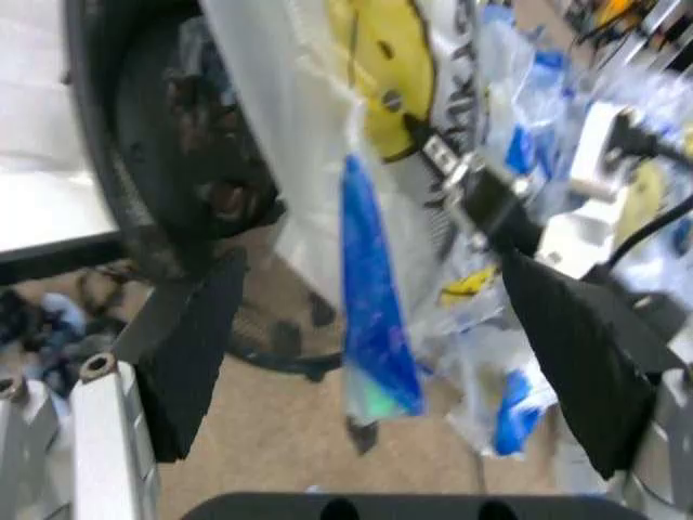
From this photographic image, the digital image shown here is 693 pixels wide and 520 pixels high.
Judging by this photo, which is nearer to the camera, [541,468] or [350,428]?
[350,428]

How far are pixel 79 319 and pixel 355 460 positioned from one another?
442 millimetres

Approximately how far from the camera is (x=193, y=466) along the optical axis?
1.583 feet

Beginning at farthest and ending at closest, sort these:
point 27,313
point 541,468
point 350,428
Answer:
point 541,468 → point 350,428 → point 27,313

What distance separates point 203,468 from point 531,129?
2.478ft

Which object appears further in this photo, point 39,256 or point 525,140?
point 525,140

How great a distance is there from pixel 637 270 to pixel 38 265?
959 millimetres

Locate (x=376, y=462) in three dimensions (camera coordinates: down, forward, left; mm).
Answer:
(254, 601, -52)

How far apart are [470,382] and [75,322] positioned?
64.7 centimetres

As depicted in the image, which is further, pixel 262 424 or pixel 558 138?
pixel 558 138

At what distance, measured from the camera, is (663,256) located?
0.634 meters

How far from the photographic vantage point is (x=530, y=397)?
62.4 centimetres

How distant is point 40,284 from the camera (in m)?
0.484

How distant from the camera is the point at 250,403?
0.555 metres

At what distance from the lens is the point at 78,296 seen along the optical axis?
50.0 centimetres

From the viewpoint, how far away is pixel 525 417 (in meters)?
0.627

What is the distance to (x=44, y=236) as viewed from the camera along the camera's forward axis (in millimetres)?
457

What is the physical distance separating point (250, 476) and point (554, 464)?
63.6 cm

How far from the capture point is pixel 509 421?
607mm

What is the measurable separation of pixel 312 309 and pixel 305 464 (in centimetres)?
21.3

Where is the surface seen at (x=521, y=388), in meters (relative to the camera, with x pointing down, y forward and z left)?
(0.163, 0.614, -0.307)

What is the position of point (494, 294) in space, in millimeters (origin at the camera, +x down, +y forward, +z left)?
(46, 715, -302)

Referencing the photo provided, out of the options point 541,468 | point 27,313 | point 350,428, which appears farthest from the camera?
point 541,468
